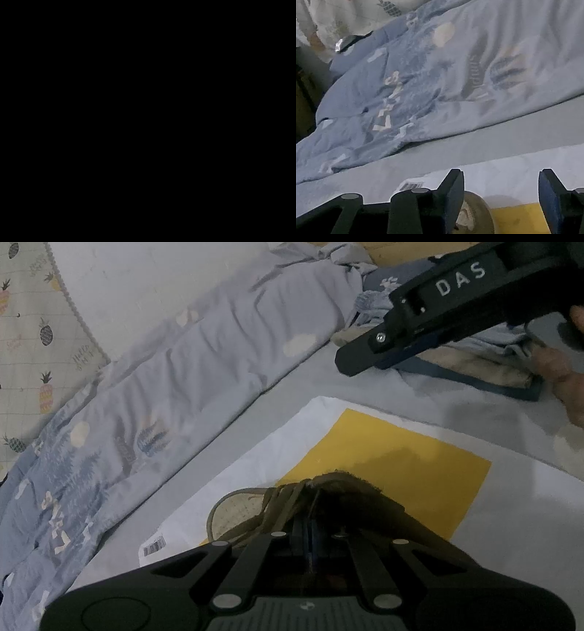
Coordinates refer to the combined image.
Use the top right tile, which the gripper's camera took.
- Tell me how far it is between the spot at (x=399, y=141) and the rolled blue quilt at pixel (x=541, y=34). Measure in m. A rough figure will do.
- About 0.40 m apart.
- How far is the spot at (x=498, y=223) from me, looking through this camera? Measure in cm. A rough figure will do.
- Roughly 31 cm.
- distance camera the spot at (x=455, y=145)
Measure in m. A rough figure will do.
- Close to 0.56 m.
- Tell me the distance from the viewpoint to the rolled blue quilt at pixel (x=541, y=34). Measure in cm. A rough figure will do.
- Looks like 69 cm.
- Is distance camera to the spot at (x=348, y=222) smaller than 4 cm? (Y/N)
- N
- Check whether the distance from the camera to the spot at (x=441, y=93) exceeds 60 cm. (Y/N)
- Y
